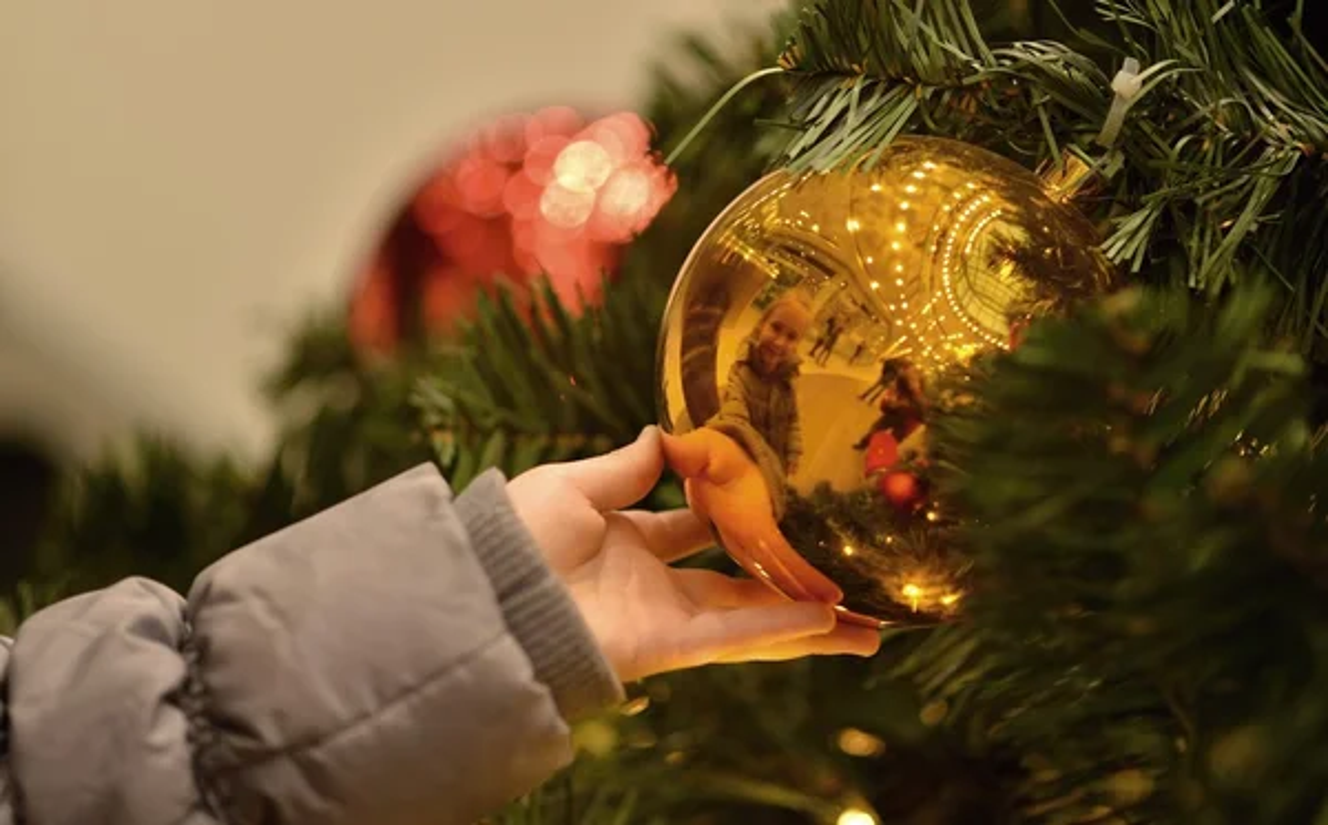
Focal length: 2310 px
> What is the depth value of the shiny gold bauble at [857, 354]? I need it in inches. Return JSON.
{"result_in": 23.0}
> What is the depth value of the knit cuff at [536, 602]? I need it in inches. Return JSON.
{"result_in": 25.6}
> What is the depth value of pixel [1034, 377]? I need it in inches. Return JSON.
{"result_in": 20.0}
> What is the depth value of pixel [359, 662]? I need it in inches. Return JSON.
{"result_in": 25.3}
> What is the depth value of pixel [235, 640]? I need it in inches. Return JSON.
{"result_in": 25.5}
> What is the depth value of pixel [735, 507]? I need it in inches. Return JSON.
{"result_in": 24.4}
